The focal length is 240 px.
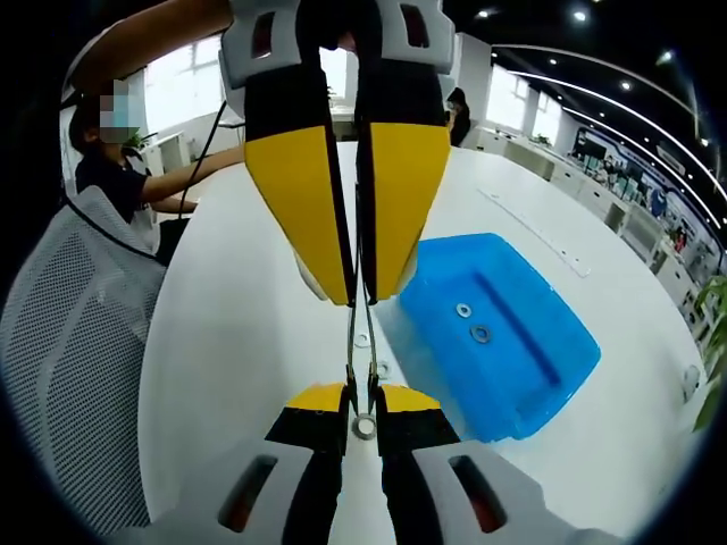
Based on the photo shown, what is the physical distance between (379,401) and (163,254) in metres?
0.797

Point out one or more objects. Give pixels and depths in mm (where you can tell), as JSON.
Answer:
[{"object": "blue container", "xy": [534, 353], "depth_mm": 174}, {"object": "tweezers", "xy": [350, 358]}, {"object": "washer", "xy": [364, 427], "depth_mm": 134}, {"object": "white tabletop", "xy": [228, 342], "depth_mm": 170}]

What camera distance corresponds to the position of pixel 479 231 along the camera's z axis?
0.332m

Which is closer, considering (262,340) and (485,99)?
(262,340)

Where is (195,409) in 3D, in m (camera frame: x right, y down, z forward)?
(-0.124, 0.096, 0.123)

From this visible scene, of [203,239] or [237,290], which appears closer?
[237,290]

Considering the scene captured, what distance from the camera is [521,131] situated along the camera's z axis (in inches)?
145.18

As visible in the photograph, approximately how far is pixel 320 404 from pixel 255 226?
0.282m

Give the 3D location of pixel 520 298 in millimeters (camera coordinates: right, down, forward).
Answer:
(151, 20, 200)

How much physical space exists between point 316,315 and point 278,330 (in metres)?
0.035

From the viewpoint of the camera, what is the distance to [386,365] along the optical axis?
17.1 centimetres

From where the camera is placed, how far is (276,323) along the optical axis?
0.626 feet

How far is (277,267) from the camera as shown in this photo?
0.791 feet

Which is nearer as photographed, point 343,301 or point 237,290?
point 343,301

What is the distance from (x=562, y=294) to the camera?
241 mm

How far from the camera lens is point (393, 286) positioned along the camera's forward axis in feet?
0.206

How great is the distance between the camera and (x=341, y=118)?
1824 mm

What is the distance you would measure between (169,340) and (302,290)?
14.1 cm
